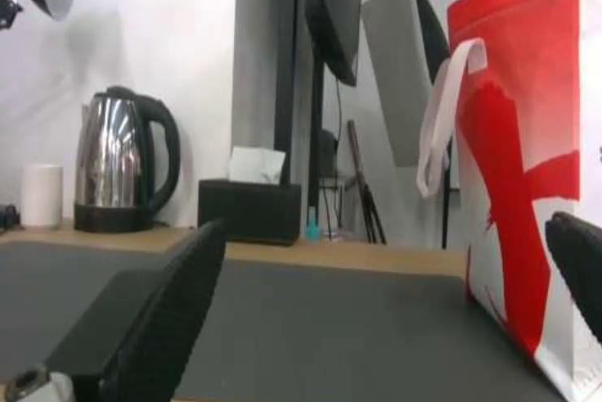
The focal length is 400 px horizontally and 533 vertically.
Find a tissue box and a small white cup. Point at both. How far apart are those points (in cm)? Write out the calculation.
Tissue box: at (250, 208), depth ≈ 84.9 cm
Small white cup: at (41, 194), depth ≈ 79.6 cm
Gap across the image ≈ 41.4 cm
Depth gap = 84.9 - 79.6 = 5.3 cm
Distance = √(gap across the image² + depth gap²) = √(41.4² + 5.3²) = 41.7 cm
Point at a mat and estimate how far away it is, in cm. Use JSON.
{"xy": [303, 335], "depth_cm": 43.2}
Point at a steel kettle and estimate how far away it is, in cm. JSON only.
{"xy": [119, 158], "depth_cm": 83.7}
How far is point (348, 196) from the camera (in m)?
3.286
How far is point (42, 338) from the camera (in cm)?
37.2
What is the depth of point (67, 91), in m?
0.981
